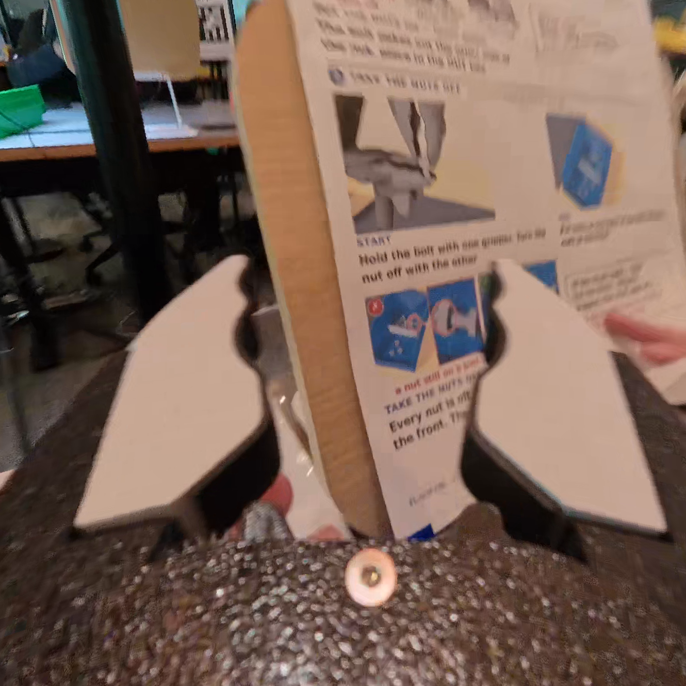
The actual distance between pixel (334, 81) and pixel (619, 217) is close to 20 centimetres.
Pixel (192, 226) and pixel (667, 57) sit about 317 centimetres from each other.
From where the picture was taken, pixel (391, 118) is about 16 centimetres away.
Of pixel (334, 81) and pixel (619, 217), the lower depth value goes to pixel (334, 81).
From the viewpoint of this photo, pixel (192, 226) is 174 centimetres away.
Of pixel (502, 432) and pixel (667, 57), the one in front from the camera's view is pixel (502, 432).
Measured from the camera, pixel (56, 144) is 106 centimetres away.
